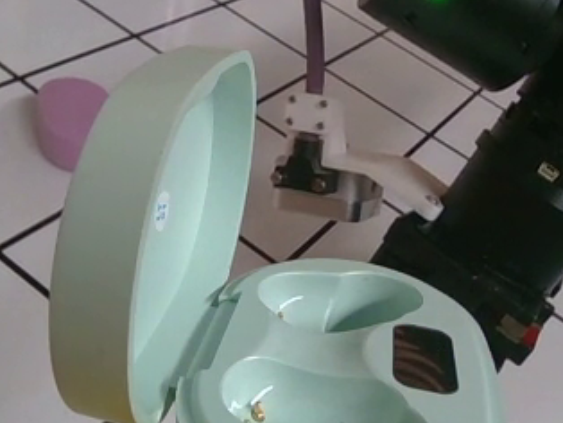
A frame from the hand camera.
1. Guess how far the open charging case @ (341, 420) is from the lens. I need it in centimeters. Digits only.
8.6
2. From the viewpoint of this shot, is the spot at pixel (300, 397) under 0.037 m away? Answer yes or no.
No.
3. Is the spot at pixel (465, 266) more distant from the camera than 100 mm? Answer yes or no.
Yes.
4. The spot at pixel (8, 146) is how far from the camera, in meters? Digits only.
0.389
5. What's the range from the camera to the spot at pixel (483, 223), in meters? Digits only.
0.262
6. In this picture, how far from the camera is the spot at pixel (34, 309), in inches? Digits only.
12.5
